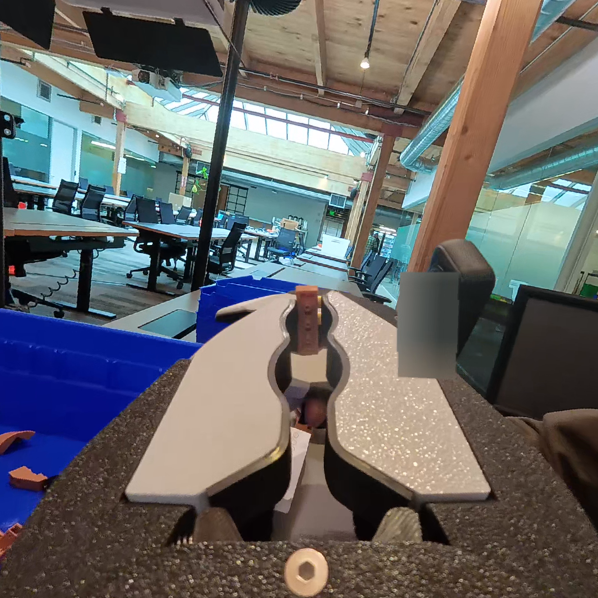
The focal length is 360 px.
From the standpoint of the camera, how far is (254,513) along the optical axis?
70mm

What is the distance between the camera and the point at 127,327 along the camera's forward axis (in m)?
0.917

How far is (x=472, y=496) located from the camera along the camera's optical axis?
0.059 metres

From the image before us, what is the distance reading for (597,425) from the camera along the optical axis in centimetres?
35.1

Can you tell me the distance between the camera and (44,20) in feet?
2.017

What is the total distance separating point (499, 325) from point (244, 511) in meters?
1.722

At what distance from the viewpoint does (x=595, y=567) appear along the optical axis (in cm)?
4.9

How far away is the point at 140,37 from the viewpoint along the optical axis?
65.2 cm

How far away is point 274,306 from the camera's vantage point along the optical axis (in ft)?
0.386

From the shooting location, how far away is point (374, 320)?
0.109m

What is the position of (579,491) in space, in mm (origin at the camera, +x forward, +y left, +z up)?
(342, -285, -197)

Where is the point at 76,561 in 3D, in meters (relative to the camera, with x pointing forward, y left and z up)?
(0.053, 0.033, -0.040)

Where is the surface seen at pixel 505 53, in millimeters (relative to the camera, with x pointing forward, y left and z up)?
(1519, -838, 973)

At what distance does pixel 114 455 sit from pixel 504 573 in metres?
0.068
